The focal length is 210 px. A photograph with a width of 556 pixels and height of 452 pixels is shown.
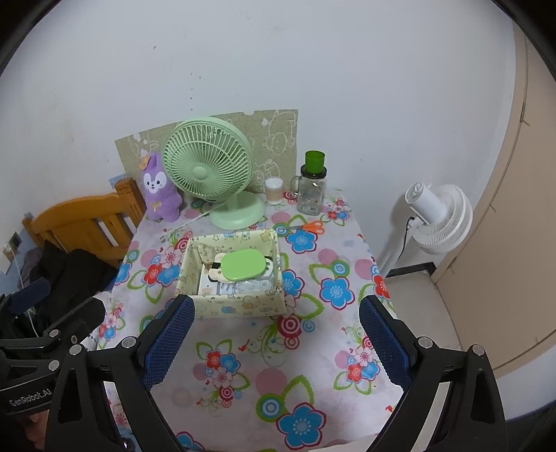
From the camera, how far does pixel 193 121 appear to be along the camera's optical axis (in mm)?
353

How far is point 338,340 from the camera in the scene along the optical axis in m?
0.373

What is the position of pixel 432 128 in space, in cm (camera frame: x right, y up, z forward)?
(58.4, 40.9, 56.3)

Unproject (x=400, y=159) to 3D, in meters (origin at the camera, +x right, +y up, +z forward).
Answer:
(0.462, 0.291, 0.663)

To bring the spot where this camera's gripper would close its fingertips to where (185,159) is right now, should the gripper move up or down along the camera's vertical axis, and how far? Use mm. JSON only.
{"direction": "up", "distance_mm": 198}

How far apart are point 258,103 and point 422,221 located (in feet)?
2.272

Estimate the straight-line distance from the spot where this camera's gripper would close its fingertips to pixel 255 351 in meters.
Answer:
0.300

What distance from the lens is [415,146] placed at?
0.622 meters

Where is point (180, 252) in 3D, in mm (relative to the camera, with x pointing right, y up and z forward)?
(-262, -40, 544)

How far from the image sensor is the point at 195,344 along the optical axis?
37.3 cm

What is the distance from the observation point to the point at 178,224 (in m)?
0.626

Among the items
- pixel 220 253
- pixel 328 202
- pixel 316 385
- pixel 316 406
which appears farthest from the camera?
pixel 328 202

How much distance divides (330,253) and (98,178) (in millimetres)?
850

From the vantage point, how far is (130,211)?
650 millimetres

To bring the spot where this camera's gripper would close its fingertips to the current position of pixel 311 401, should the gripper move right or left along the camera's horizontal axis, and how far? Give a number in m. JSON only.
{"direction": "right", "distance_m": 0.060}

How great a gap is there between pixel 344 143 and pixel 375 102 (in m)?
0.177

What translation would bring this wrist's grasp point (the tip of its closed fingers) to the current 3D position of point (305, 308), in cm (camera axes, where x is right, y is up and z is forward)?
(6.1, -11.1, 29.7)

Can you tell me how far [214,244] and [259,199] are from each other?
0.848 ft

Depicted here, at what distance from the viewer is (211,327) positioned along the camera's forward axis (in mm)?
401

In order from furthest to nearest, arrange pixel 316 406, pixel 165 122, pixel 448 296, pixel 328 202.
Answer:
pixel 448 296 → pixel 328 202 → pixel 165 122 → pixel 316 406

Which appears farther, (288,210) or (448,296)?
(448,296)

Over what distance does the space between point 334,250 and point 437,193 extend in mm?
490

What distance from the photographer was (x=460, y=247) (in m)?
0.936

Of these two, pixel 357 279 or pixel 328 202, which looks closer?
pixel 357 279

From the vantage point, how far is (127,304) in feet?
1.395

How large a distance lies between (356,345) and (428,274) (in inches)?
52.12
